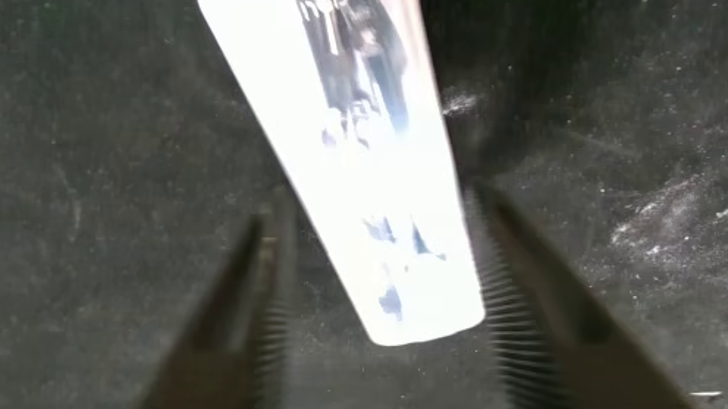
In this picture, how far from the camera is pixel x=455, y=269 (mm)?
Approximately 127 millimeters.
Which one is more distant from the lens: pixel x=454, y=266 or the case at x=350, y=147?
Pixel x=454, y=266.
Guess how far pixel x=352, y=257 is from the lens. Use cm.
Approximately 12.3 centimeters.
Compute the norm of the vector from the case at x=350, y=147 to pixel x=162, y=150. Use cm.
Approximately 4.6 centimeters.
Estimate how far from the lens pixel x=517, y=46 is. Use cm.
Approximately 10.4 centimeters.
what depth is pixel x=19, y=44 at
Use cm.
Approximately 9.0 centimeters.
